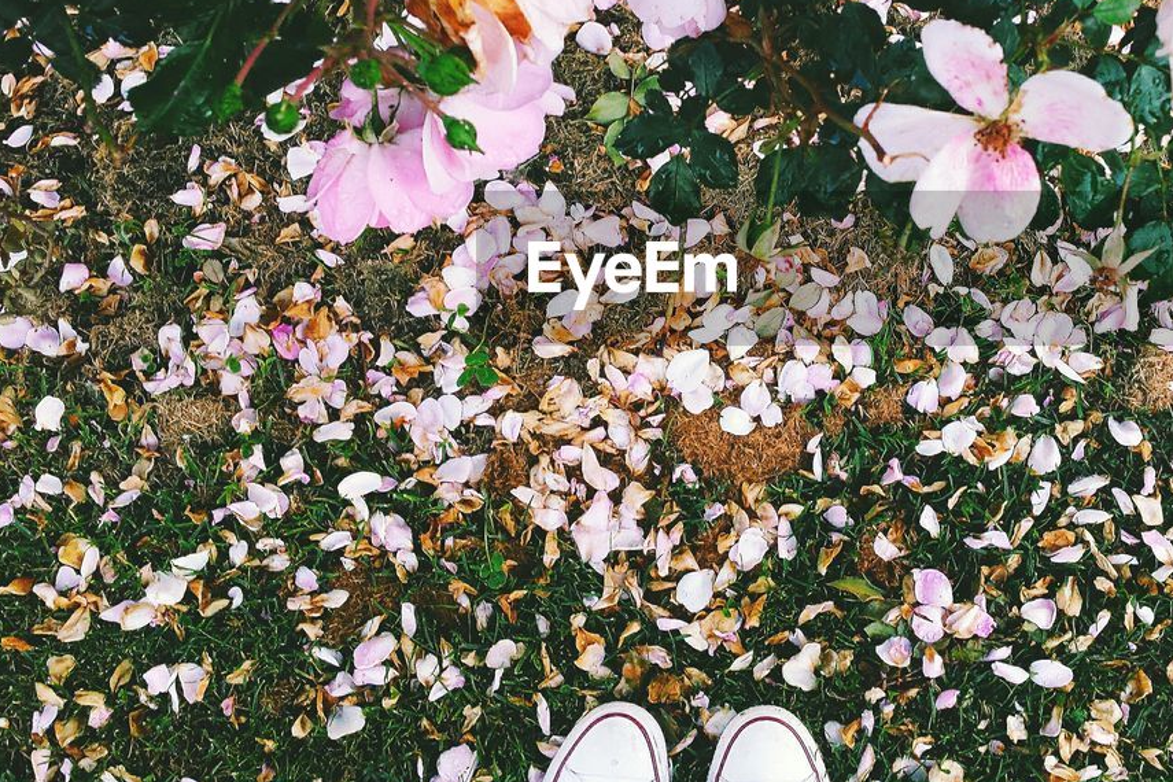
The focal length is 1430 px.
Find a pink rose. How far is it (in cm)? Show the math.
Pixel: (982, 135)
Endpoints: (870, 162), (1116, 103)
Size in pixels = sqrt((1116 - 870)**2 + (162 - 103)**2) = 253 px
Actual size ~ 9.1 cm
Distance from the camera = focal length * actual size / size in pixels = 1430 * 9.1 / 253 = 51.4 cm
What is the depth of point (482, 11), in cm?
44.1
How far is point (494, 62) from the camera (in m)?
0.446
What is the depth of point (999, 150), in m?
0.515
